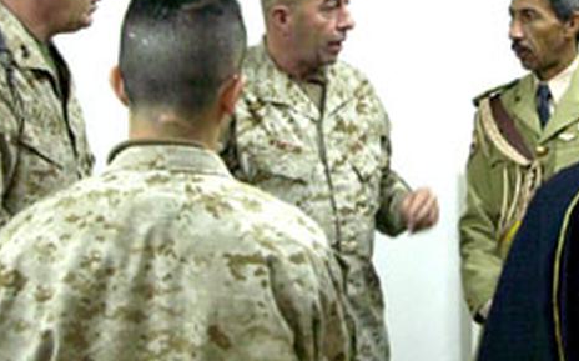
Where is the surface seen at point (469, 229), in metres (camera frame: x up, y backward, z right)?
(-0.14, -3.20, 0.50)

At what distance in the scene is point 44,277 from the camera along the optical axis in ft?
5.51

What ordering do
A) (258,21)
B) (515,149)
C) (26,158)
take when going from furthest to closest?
1. (258,21)
2. (515,149)
3. (26,158)

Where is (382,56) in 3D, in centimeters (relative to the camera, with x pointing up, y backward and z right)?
(43, -406, 33)

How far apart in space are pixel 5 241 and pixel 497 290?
2.40 feet

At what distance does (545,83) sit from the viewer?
10.6 feet

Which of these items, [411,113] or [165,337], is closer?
[165,337]

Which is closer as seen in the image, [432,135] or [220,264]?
[220,264]

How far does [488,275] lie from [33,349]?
5.53 feet

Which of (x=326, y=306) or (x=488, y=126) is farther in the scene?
(x=488, y=126)

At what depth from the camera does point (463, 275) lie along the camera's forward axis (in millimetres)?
3197

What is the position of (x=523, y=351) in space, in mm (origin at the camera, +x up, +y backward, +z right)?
(-240, -1611, 328)

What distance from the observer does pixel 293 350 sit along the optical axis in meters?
1.74

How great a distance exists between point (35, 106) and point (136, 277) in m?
0.96

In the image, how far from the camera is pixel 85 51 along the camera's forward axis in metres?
3.50

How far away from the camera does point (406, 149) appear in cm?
414

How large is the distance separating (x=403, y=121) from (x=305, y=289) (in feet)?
8.06

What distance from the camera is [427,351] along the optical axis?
13.7ft

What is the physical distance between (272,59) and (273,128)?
9.4 inches

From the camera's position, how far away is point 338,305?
1784mm

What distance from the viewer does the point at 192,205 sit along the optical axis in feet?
5.50

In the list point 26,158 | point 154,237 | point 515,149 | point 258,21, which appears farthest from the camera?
point 258,21

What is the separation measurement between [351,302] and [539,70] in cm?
85
